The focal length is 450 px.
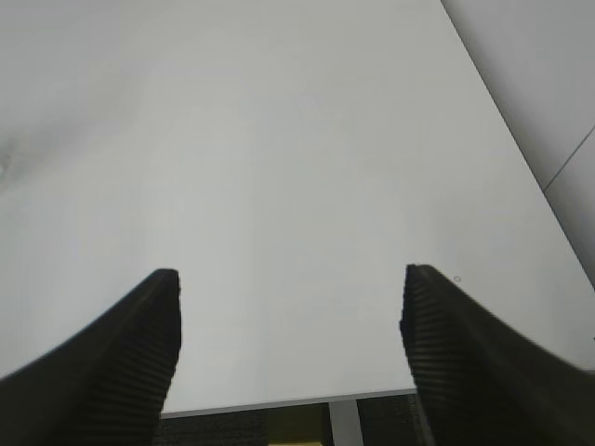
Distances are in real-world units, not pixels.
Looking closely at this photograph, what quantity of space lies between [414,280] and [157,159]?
375mm

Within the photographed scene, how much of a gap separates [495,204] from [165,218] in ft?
1.008

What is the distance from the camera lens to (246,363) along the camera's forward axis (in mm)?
337

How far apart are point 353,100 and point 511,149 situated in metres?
0.174

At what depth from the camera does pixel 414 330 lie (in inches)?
4.41

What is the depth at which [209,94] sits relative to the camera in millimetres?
498

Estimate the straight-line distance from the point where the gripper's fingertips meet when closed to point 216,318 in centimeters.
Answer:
25.0

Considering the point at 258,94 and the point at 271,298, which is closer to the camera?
the point at 271,298

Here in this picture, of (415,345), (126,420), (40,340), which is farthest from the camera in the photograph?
(40,340)

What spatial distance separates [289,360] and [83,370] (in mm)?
282

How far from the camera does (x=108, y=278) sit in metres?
0.368

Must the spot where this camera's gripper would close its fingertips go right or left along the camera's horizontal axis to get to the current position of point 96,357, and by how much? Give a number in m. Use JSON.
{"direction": "left", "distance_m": 0.033}

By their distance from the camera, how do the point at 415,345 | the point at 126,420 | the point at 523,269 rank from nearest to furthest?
the point at 126,420 < the point at 415,345 < the point at 523,269

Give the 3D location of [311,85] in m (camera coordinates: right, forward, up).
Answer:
(0.014, 0.519, 0.138)

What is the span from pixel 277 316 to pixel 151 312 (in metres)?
0.271

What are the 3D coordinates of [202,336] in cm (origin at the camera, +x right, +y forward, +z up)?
(-7.4, 34.6, -9.9)

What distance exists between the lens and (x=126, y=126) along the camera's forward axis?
1.516 ft

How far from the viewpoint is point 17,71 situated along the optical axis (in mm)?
496

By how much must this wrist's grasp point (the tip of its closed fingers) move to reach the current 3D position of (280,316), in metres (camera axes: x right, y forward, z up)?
(-0.014, 0.238, -0.061)

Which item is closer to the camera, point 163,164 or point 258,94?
point 163,164

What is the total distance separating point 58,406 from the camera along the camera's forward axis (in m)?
0.064

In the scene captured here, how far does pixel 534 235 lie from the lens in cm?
42.2

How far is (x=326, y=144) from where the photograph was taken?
1.536 feet

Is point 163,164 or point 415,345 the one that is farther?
point 163,164

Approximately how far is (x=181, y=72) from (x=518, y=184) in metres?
0.376

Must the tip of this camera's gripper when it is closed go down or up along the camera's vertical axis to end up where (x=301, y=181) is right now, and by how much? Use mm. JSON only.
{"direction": "up", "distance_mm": 49}

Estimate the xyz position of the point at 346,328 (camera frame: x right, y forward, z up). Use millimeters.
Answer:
(37, 358, -96)
